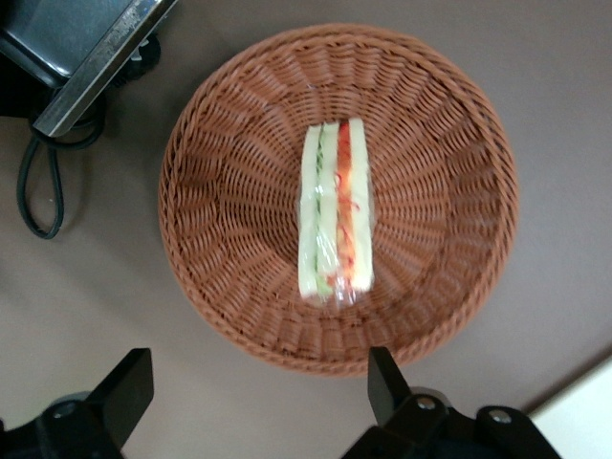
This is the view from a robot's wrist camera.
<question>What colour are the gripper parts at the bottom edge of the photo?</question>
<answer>The gripper parts at the bottom edge are black.</answer>
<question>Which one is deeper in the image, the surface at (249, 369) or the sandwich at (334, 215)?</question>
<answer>The surface at (249, 369).</answer>
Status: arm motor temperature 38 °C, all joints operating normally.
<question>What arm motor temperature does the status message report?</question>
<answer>The status message reports an arm motor temperature of 38 °C.</answer>
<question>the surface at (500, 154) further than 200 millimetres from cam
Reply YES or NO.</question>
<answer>YES.</answer>
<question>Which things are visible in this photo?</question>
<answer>The photo shows a wrapped sandwich in a round woven basket, a metallic object with a black cable, and black gripper parts on a grey surface.</answer>
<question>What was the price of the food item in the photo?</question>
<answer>The photo cannot show its price.</answer>
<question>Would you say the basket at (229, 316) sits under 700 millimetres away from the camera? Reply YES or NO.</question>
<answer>YES.</answer>
